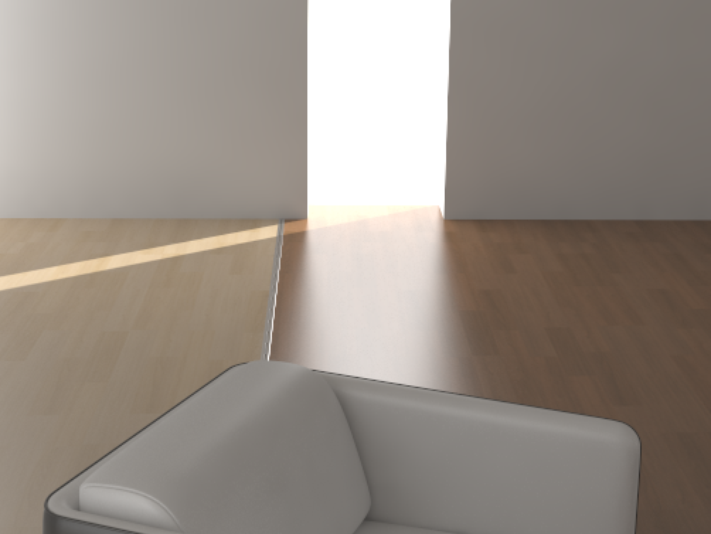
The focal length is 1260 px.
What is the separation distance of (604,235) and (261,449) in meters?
4.08

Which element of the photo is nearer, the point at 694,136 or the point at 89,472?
the point at 89,472

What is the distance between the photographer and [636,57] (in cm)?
626

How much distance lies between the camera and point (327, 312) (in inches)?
202

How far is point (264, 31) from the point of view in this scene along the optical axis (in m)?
6.19

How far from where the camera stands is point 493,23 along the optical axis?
6196mm

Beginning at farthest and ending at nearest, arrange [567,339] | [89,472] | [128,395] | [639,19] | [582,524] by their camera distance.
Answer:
1. [639,19]
2. [567,339]
3. [128,395]
4. [582,524]
5. [89,472]

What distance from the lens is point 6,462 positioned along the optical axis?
3883 mm

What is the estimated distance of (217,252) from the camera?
5907 millimetres

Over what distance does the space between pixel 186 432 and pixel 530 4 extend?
426cm

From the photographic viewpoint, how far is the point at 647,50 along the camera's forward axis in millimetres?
6254

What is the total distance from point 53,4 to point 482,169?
2249 millimetres

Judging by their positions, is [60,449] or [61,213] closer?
[60,449]

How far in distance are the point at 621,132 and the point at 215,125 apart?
2.06 meters

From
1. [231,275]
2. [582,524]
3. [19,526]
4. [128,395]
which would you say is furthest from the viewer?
[231,275]

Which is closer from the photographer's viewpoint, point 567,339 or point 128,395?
point 128,395

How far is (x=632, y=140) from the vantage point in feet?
21.0

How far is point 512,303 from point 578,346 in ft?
1.73

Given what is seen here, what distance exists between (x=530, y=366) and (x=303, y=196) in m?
2.19

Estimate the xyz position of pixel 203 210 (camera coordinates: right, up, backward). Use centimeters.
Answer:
(-76, 29, -645)

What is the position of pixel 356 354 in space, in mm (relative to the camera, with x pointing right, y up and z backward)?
(7, -322, -4696)

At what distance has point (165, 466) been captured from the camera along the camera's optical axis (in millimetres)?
2278

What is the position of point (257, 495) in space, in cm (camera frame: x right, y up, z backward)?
(-18, -42, -238)
